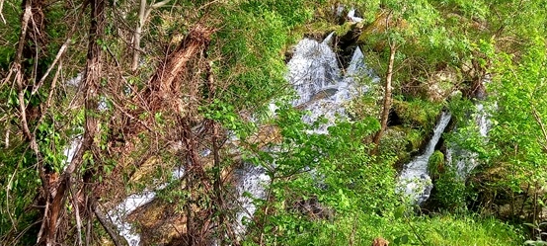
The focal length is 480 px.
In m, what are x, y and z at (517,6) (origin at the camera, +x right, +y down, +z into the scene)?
(4.93, -2.35, 9.36)

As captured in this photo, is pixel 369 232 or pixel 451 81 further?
pixel 451 81

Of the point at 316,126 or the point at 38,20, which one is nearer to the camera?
the point at 38,20

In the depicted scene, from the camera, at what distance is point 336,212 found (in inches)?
225

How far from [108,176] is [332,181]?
75.2 inches

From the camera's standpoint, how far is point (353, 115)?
11725mm

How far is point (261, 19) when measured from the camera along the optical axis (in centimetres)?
735

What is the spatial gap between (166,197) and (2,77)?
7.21 ft

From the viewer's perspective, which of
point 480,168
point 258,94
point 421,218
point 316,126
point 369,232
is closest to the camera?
point 316,126

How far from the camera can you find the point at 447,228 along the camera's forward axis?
8.62 meters

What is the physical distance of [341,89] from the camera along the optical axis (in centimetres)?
1379

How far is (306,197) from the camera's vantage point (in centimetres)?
458

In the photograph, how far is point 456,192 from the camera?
33.6 ft

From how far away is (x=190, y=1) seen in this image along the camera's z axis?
6820mm

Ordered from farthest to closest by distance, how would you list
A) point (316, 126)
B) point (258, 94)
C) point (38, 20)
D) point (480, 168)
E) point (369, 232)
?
point (480, 168) > point (258, 94) > point (369, 232) > point (316, 126) > point (38, 20)

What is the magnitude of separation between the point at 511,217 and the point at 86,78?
985 centimetres

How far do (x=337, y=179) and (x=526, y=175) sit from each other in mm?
4125

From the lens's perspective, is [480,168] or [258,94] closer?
[258,94]

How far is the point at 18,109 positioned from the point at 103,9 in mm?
1095

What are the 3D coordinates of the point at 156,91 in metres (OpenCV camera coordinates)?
(-0.94, -0.26, 3.89)

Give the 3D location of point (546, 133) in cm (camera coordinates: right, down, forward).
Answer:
(337, 13, 573)

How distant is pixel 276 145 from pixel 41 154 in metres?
2.27

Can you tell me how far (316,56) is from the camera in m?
14.6
